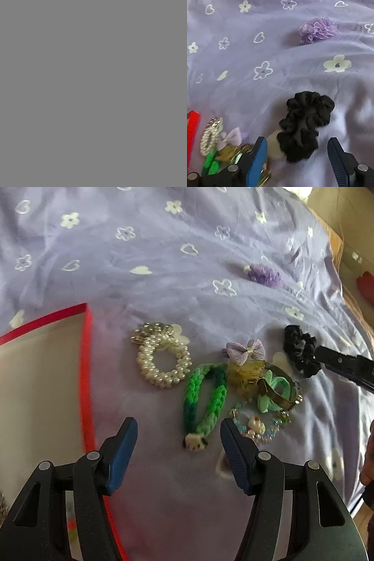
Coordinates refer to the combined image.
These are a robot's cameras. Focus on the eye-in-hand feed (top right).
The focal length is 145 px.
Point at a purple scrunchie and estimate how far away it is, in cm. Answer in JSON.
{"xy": [319, 29], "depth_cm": 24.3}
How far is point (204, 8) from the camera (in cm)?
35.7
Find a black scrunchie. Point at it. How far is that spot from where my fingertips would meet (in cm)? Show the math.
Where the fingertips would meet: at (296, 142), depth ≈ 12.9 cm
Black scrunchie: at (305, 124), depth ≈ 15.2 cm
Forward = object depth − fingertip depth = 15.2 − 12.9 = 2.3 cm
Right of the fingertips ≈ 0.9 cm
Down from the fingertips ≈ -1.3 cm
Distance = √(forward² + right² + down²) = √(2.3² + 0.9² + (-1.3)²) = 2.8 cm
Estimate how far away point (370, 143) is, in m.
0.124
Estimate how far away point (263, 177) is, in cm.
15.3
